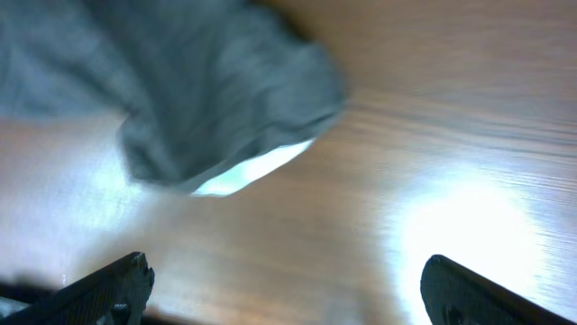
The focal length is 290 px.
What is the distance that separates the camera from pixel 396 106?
0.822 ft

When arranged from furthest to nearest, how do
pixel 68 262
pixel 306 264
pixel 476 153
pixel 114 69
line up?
pixel 68 262 > pixel 306 264 > pixel 114 69 > pixel 476 153

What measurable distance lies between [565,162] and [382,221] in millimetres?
156

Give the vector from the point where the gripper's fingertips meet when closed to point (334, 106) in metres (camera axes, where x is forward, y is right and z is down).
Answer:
(0.165, 0.044, -0.083)

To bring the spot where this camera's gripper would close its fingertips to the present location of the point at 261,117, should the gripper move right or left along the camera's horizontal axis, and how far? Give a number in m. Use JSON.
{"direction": "left", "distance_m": 0.023}

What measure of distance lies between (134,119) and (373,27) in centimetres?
24.2

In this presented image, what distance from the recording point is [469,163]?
25.6cm

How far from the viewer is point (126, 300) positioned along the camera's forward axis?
3.22 inches

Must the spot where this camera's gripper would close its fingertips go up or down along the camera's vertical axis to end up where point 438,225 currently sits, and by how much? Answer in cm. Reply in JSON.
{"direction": "down", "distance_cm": 2.7}

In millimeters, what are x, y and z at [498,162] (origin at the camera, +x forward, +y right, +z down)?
(250, 183, 0)

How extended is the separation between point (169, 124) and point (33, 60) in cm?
15.3

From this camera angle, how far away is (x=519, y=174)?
0.821ft

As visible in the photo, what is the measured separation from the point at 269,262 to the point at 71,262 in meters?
0.292

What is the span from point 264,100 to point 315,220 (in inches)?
5.26

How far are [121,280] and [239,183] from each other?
0.747 ft

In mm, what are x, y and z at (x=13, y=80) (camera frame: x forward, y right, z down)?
(305, -287, -85)

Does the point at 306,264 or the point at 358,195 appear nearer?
the point at 358,195

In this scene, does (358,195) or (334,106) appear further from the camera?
(358,195)

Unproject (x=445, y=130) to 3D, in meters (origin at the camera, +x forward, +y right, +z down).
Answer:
(0.250, 0.137, -0.027)

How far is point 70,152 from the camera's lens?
33.8 cm

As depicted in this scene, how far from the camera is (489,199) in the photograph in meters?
0.263

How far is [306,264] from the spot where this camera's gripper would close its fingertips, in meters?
0.249

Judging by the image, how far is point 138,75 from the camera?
10.98 inches

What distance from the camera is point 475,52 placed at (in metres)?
0.225

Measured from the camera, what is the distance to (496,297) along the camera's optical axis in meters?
0.065

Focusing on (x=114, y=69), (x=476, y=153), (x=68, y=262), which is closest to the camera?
(x=476, y=153)

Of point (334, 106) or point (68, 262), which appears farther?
point (68, 262)
